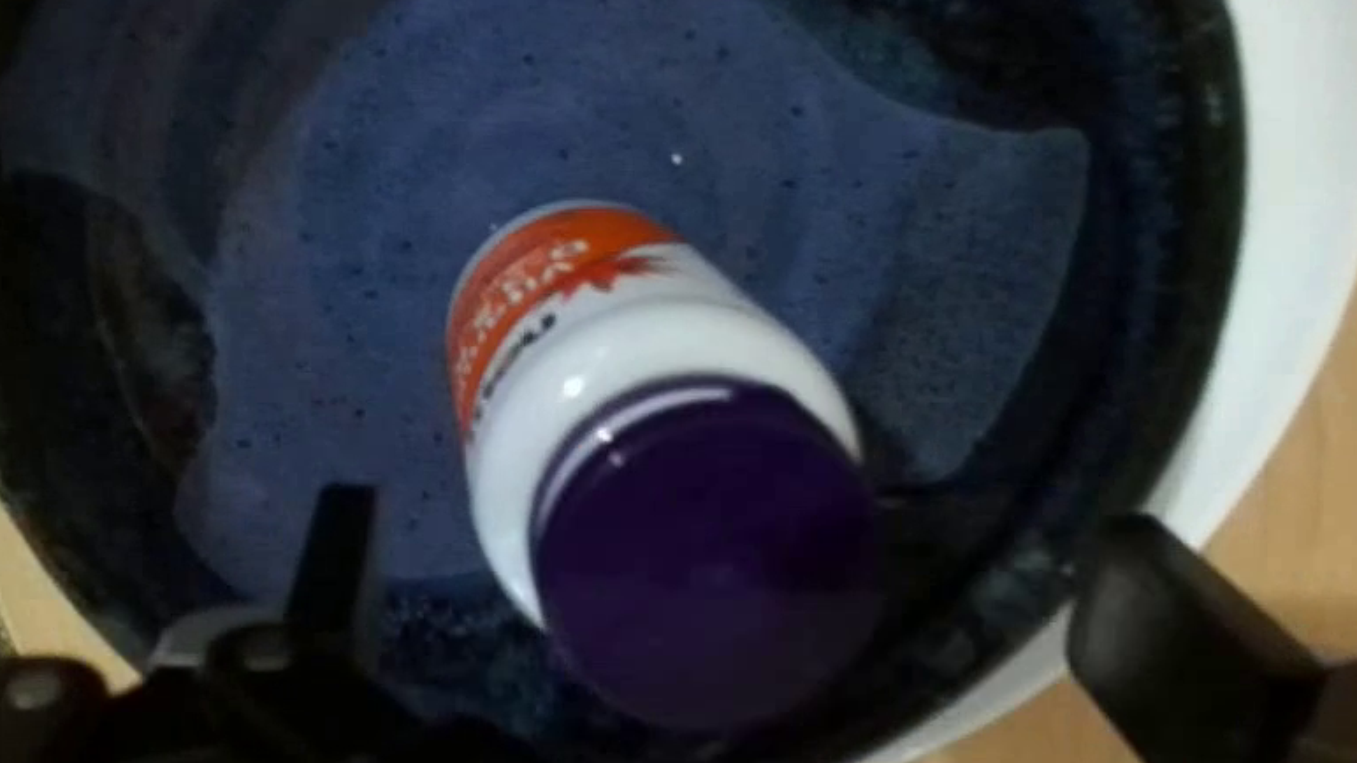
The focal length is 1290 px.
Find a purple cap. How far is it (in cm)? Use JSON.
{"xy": [707, 588], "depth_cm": 15.1}
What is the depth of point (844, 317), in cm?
23.7
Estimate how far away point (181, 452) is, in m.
0.22
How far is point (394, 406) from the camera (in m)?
0.24
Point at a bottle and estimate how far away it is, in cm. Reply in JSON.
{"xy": [660, 438], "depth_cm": 14.7}
